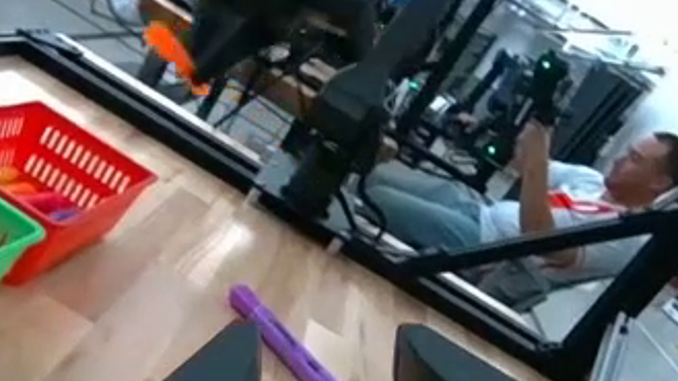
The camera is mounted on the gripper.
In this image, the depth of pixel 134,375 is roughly 14 in.
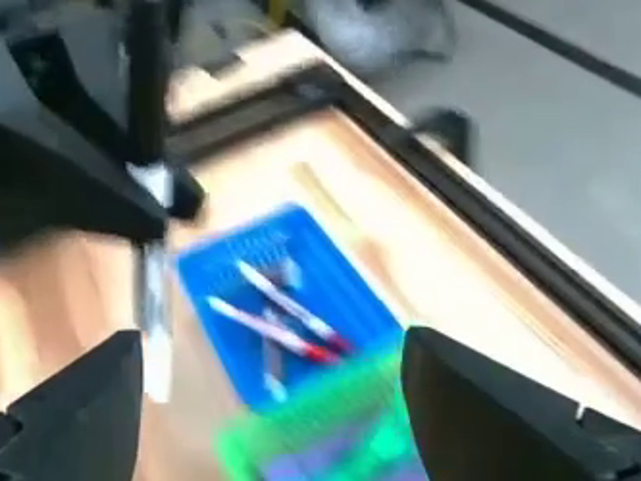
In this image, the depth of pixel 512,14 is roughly 99 in.
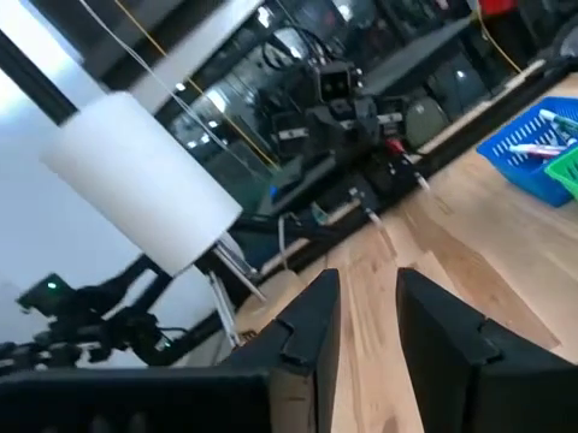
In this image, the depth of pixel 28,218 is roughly 104 in.
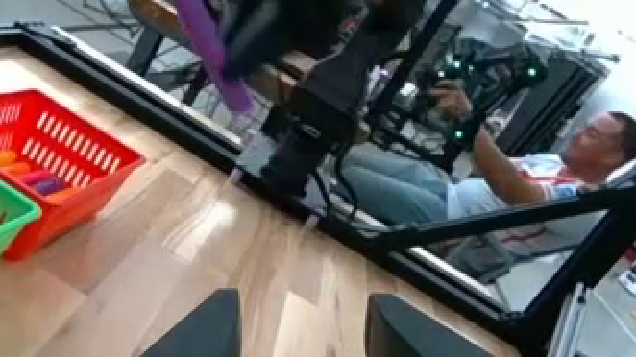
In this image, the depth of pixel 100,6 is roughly 183 in.
